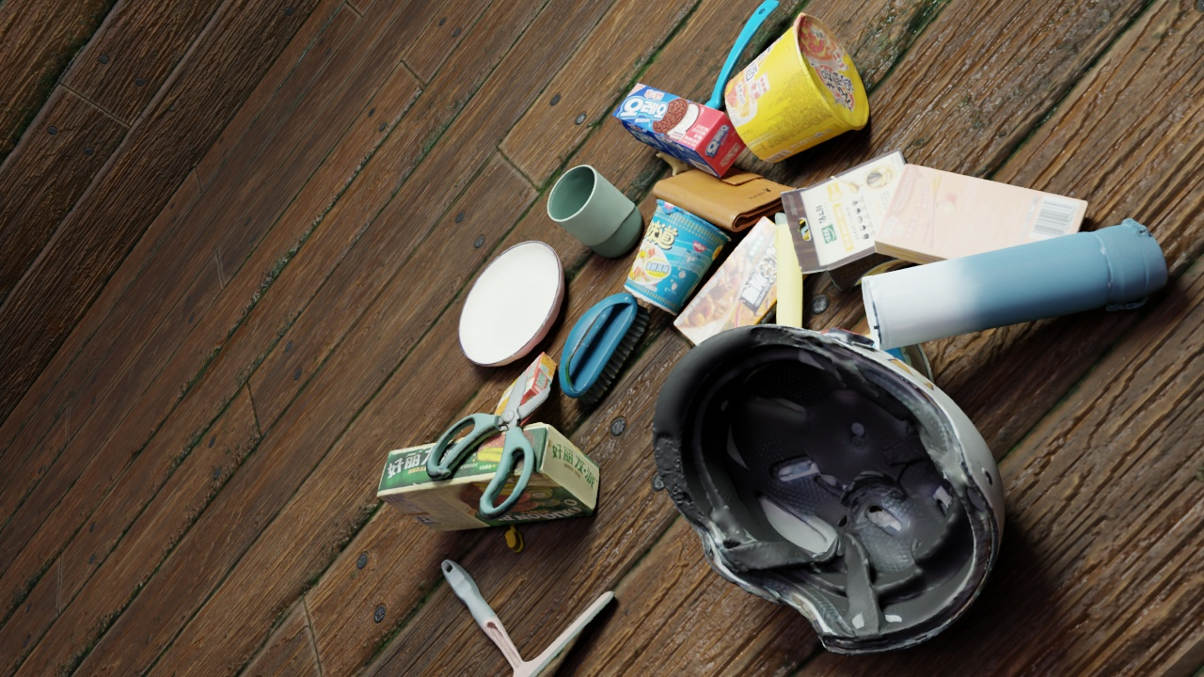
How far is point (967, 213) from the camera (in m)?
0.753
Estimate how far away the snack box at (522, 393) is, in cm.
105.0
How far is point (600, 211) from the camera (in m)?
1.079
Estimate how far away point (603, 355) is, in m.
1.001
